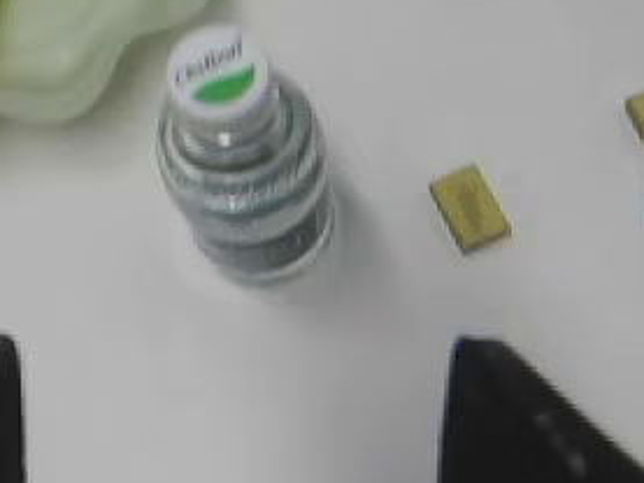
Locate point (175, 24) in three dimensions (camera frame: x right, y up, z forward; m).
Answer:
(-0.063, 0.094, 0.485)

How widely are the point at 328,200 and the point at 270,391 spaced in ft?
0.28

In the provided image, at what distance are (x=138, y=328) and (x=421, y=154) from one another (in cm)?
14.2

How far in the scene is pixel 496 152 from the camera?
497 mm

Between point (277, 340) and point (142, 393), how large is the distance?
6.0cm

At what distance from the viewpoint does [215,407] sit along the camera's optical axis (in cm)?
47.5

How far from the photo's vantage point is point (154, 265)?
48.9 centimetres

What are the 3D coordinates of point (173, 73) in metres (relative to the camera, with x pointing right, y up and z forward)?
(-0.044, 0.049, 0.332)

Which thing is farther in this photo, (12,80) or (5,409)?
(12,80)

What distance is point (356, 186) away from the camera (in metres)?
0.49

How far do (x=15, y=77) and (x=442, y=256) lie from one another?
20.7 cm

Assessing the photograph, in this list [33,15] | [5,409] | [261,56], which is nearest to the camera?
[5,409]

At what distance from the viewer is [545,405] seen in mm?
105

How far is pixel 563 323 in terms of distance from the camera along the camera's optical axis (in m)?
0.48

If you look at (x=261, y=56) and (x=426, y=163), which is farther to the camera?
(x=426, y=163)

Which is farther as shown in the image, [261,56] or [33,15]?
[33,15]

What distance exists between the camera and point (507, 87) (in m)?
0.50

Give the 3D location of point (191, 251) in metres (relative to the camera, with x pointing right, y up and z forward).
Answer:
(-0.056, -0.005, 0.490)

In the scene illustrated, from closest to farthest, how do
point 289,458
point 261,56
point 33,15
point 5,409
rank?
point 5,409 → point 261,56 → point 289,458 → point 33,15

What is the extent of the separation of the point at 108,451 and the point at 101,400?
0.02 m

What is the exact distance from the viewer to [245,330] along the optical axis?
1.580 feet

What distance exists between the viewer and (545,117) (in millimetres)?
499

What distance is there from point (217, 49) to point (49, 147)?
0.632ft
